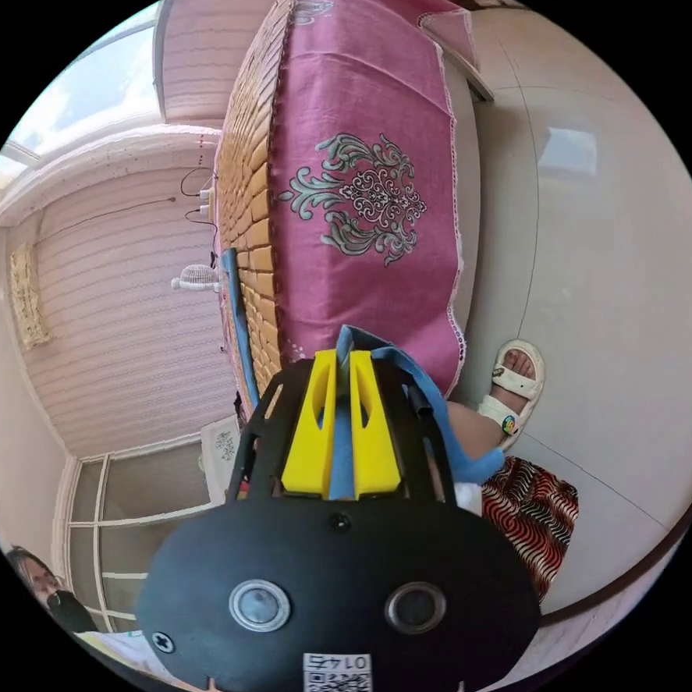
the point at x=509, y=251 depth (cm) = 39.5
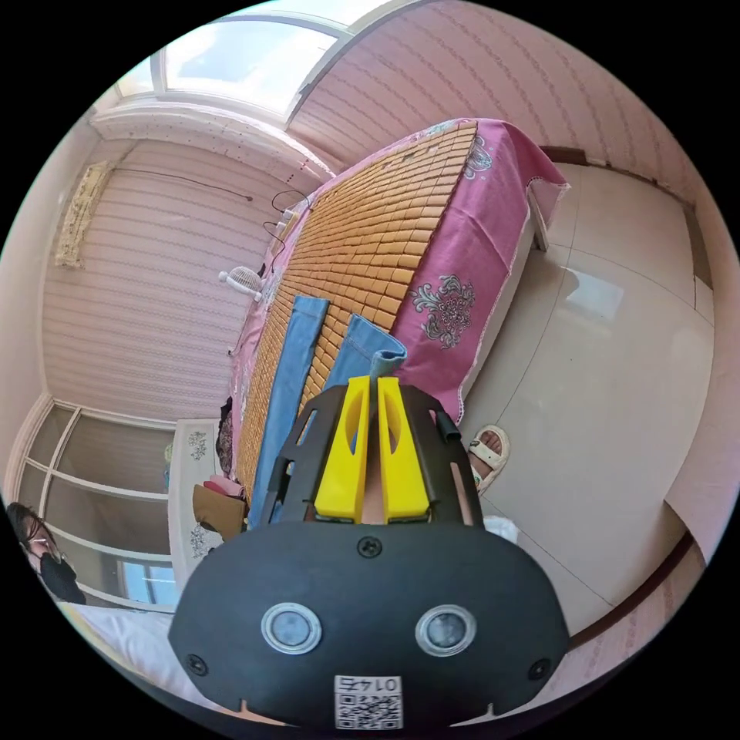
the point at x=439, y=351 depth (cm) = 35.4
